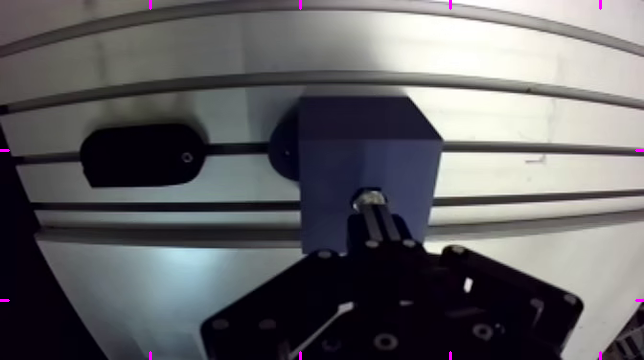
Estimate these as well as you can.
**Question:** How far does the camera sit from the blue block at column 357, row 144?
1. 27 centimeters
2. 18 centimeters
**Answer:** 2

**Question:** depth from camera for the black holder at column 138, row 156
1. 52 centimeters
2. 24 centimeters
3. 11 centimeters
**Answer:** 2

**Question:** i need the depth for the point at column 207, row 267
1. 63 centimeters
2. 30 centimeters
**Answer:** 2

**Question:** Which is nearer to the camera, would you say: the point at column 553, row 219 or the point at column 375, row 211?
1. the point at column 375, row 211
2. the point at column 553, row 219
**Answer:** 1

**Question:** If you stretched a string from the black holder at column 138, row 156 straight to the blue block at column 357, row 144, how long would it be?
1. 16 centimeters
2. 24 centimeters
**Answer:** 1

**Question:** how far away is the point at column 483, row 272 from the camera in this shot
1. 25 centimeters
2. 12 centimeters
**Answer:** 2

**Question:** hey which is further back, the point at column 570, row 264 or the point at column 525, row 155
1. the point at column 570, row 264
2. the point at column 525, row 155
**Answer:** 1

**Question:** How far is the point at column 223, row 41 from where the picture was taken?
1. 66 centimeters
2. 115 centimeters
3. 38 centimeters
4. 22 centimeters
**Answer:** 4

